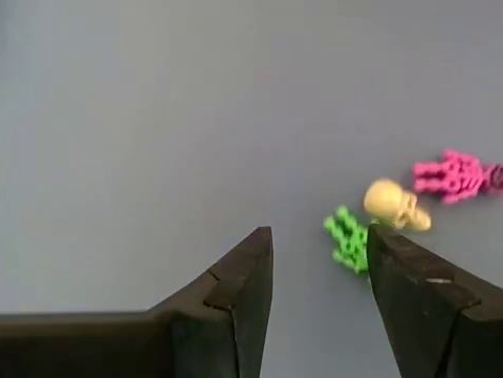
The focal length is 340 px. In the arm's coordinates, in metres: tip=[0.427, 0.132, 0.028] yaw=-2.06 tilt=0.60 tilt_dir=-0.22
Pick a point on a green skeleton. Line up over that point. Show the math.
Green skeleton: at (348, 240)
Spot straight below the gripper: (322, 251)
Offset right in the image ≈ 0.010 m
Offset up in the image ≈ 0.004 m
Image right, in the arm's axes = (cos(yaw), sin(yaw)) = (cos(-2.06), sin(-2.06)) = (-0.470, -0.883)
Image up, in the arm's axes = (-sin(yaw), cos(yaw)) = (0.883, -0.470)
Move = offset right · image right + offset up · image up = 0.010 · (-0.470, -0.883) + 0.004 · (0.883, -0.470) = (-0.001, -0.011) m
Target = tip + move = (0.427, 0.132) + (-0.001, -0.011) = (0.426, 0.121) m
Distance to move = √((-0.001)² + (-0.011)²) = 0.011 m
Lined up to begin with (within 0.02 m)? 0.011 < 0.02, so yes
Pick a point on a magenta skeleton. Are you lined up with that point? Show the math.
Magenta skeleton: at (464, 175)
Spot straight below the gripper: (322, 251)
Offset right in the image ≈ 0.054 m
Offset up in the image ≈ 0.026 m
Image right, in the arm's axes = (cos(yaw), sin(yaw)) = (cos(-2.06), sin(-2.06)) = (-0.470, -0.883)
Image up, in the arm's axes = (-sin(yaw), cos(yaw)) = (0.883, -0.470)
Move = offset right · image right + offset up · image up = 0.054 · (-0.470, -0.883) + 0.026 · (0.883, -0.470) = (-0.002, -0.060) m
Target = tip + move = (0.427, 0.132) + (-0.002, -0.060) = (0.425, 0.072) m
Distance to move = √((-0.002)² + (-0.060)²) = 0.060 m
Lined up (within 0.02 m)? 0.060 ≥ 0.02, so no
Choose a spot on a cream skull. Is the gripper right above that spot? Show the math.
Cream skull: at (395, 205)
Spot straight below the gripper: (322, 251)
Offset right in the image ≈ 0.027 m
Offset up in the image ≈ 0.015 m
Image right, in the arm's axes = (cos(yaw), sin(yaw)) = (cos(-2.06), sin(-2.06)) = (-0.470, -0.883)
Image up, in the arm's axes = (-sin(yaw), cos(yaw)) = (0.883, -0.470)
Move = offset right · image right + offset up · image up = 0.027 · (-0.470, -0.883) + 0.015 · (0.883, -0.470) = (0.001, -0.031) m
Target = tip + move = (0.427, 0.132) + (0.001, -0.031) = (0.428, 0.101) m
Distance to move = √(0.001² + (-0.031)²) = 0.031 m
Lined up (within 0.02 m)? 0.031 ≥ 0.02, so no
